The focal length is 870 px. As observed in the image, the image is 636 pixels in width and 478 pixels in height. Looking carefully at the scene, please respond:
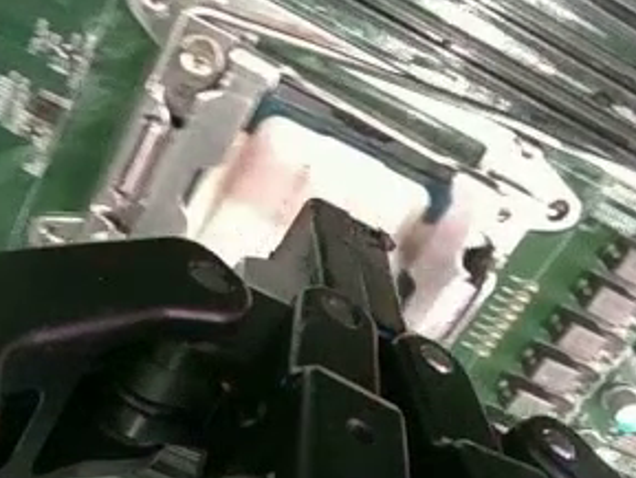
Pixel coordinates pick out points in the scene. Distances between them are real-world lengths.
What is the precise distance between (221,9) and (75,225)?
0.056 metres

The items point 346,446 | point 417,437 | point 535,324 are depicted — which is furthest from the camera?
point 535,324

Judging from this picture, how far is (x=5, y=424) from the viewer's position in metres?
0.091

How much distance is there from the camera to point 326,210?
0.160 metres

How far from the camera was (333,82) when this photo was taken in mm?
175

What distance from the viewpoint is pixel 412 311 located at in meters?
0.194

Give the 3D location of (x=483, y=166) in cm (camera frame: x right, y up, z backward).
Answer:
(3.4, 1.5, -18.5)

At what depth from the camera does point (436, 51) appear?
175mm

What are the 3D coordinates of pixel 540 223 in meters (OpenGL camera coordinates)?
(0.048, 0.003, -0.194)

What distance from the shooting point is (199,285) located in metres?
0.111

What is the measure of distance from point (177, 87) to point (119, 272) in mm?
77

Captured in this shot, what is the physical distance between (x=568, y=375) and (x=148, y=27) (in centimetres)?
12.2

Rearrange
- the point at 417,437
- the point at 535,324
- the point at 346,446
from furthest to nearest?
the point at 535,324 > the point at 417,437 > the point at 346,446

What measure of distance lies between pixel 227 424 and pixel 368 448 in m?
0.028

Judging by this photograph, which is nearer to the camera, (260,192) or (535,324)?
(260,192)

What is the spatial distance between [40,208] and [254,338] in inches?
3.61

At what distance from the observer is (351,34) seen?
173 mm

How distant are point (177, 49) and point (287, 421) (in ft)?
0.324

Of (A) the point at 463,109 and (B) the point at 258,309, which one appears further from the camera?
(A) the point at 463,109

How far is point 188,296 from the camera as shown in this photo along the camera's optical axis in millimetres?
107

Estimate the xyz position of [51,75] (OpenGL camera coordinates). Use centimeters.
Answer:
(-5.4, 3.3, -17.5)

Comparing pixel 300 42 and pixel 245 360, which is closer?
pixel 245 360

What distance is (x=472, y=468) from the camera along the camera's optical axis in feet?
0.320
